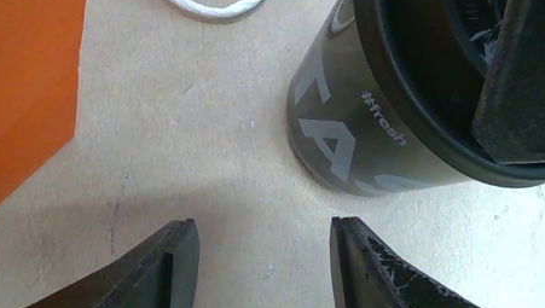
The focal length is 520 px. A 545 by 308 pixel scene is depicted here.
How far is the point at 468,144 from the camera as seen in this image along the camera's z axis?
125 millimetres

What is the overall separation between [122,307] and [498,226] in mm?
202

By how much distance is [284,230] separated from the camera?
0.667 ft

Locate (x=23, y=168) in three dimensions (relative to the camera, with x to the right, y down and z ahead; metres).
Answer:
(-0.077, 0.004, 0.163)

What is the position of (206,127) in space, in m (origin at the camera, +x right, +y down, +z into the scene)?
(-0.026, -0.010, 0.204)

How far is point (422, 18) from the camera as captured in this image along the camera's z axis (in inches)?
4.73

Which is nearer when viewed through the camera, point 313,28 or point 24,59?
point 24,59

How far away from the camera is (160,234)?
0.130 metres

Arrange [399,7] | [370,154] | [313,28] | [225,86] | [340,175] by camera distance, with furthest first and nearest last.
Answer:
[313,28] > [225,86] > [340,175] > [370,154] > [399,7]

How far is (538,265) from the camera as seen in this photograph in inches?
9.51

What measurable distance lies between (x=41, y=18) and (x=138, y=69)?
104 millimetres

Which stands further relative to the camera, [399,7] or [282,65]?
[282,65]

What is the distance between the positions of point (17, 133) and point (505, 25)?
11.7 centimetres

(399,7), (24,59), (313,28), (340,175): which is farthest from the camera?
(313,28)

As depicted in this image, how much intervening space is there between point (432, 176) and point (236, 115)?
0.089 metres

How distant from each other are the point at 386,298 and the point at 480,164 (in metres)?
0.053

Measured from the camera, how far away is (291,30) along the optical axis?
231mm

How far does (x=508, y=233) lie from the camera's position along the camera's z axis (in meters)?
0.241

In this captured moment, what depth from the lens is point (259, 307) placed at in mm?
191

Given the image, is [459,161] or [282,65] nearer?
[459,161]

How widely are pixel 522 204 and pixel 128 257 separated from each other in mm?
205

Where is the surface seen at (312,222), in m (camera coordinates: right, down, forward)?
(0.016, 0.027, 0.208)

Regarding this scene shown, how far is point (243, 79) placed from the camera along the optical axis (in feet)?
0.708
